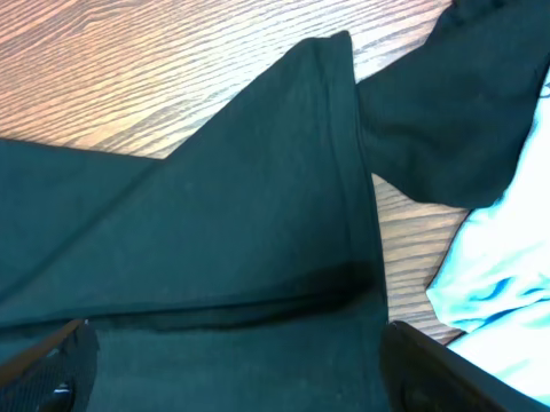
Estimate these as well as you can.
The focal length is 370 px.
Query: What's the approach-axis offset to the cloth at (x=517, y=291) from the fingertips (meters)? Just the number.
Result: 0.116
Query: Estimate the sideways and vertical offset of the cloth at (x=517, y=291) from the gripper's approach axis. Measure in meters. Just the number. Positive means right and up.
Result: [0.174, -0.073]
